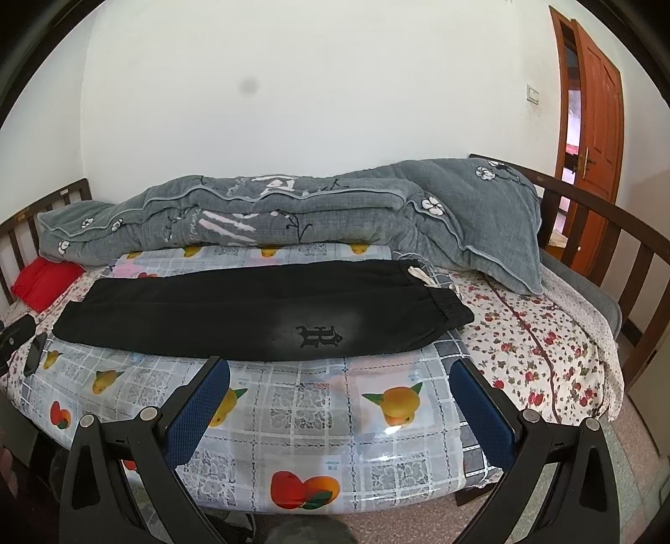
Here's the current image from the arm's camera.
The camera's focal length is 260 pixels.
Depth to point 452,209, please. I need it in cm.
Approx. 64.2 cm
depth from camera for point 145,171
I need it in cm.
Approx. 80.5 cm
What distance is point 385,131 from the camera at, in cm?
Approx. 81.9 cm
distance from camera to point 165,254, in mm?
Approx. 655 mm
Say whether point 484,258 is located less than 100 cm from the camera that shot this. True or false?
True
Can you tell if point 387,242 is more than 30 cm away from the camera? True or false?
True
